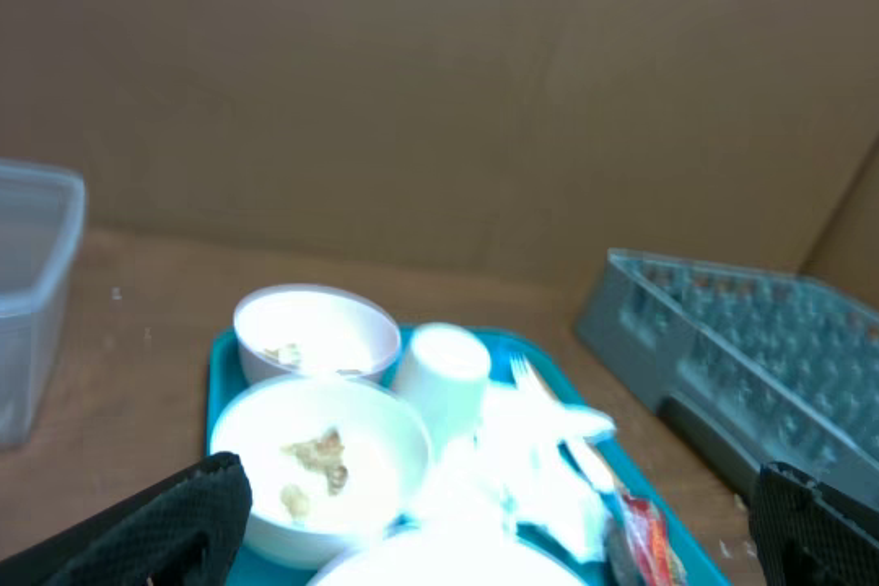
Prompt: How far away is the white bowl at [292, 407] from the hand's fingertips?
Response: about 26.8 cm

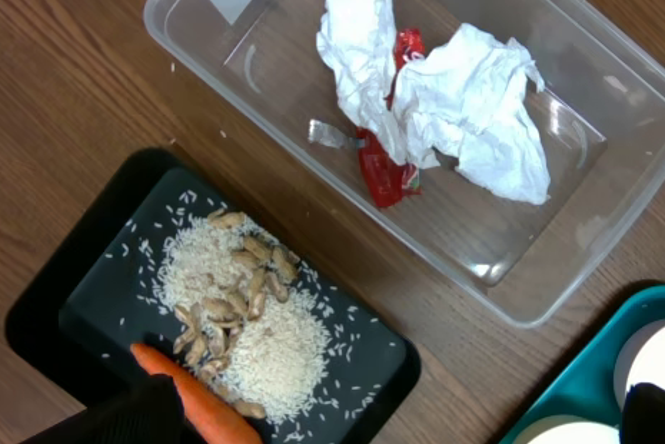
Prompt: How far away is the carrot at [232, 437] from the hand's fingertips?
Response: about 31.8 cm

